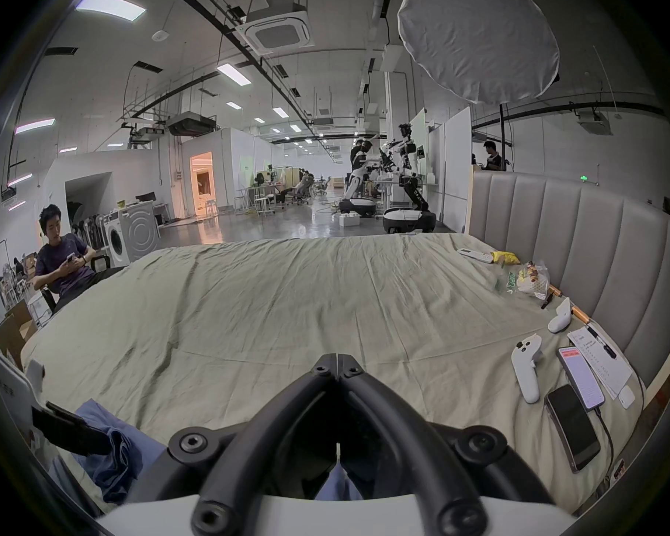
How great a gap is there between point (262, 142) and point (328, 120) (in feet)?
8.356

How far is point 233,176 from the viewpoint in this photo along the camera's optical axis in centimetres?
608.6

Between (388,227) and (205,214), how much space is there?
6318mm

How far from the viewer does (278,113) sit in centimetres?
589.3

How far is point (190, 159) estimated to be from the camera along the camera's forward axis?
5706 mm

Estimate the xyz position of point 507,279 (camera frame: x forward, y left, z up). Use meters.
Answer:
(0.513, -0.546, -0.037)

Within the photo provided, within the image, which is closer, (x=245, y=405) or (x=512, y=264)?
(x=245, y=405)

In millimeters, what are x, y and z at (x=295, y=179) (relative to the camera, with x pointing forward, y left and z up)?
(6529, 1325, 2940)

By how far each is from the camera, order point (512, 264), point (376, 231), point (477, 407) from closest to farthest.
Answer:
point (477, 407) < point (512, 264) < point (376, 231)

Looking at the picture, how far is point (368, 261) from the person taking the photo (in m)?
0.718

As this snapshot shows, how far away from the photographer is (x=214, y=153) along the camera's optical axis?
18.831 feet

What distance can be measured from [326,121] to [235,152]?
133.69 inches

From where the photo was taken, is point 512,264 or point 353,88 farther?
point 353,88

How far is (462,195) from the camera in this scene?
2342 millimetres

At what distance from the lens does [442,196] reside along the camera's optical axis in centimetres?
312.0

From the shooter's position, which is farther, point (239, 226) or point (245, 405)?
point (239, 226)

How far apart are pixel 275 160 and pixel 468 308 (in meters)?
7.735

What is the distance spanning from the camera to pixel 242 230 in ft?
12.878

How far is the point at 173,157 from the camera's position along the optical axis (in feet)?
17.080

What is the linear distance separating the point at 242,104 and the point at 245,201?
11.937 ft

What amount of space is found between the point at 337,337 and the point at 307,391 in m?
0.317

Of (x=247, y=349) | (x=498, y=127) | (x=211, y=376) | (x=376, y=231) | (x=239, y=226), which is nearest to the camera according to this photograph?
(x=211, y=376)

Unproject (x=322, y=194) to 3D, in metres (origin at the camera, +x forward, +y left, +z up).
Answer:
(6.706, 0.435, 2.433)
